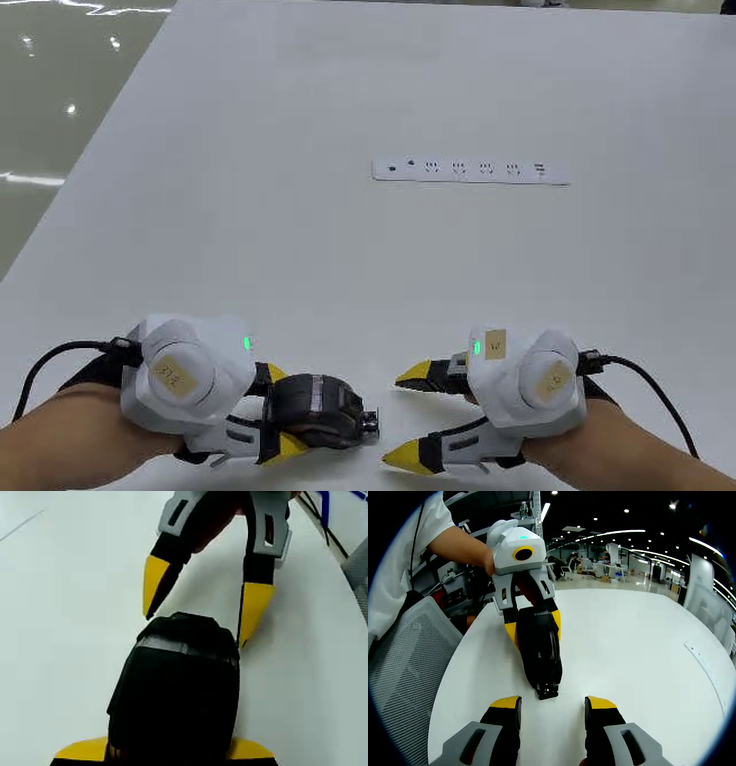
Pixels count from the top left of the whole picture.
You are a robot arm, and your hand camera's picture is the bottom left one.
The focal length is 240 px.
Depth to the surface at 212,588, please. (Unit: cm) 24.5 cm.
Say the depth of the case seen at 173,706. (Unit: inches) Around 2.8 in.
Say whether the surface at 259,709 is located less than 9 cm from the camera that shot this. No.
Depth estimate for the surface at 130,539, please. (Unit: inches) I'd say 12.2 in.
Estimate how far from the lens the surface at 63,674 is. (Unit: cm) The depth is 16.5 cm.
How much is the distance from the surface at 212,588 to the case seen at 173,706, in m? It comes to 0.189 m.
